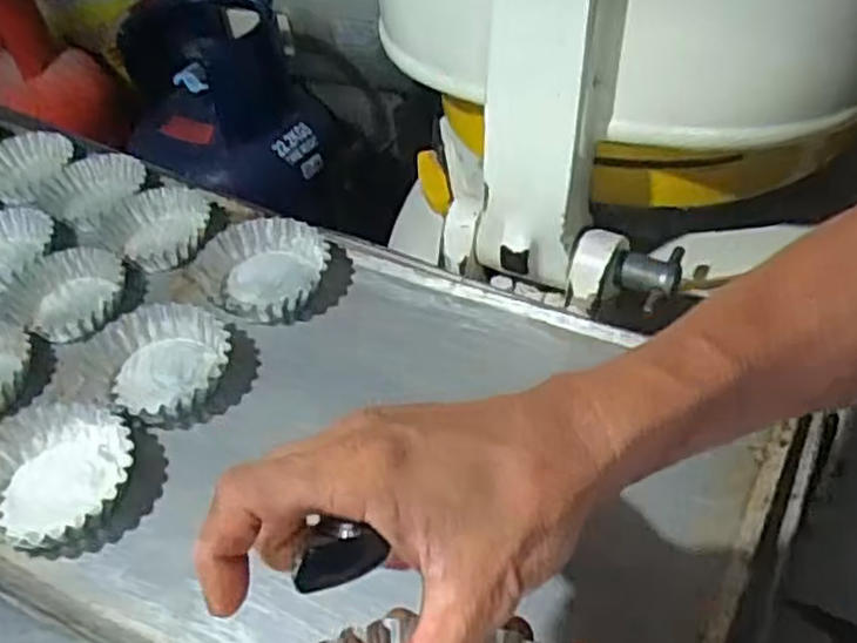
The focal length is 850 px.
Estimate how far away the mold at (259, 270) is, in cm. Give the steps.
Edges: (188, 268), (327, 268)
Physical span ≈ 10.6 cm
Span in pixels = 327 − 188 = 139 px
Distance = focal length × physical span / span in pixels = 850 × 10.6 / 139 = 64.8 cm
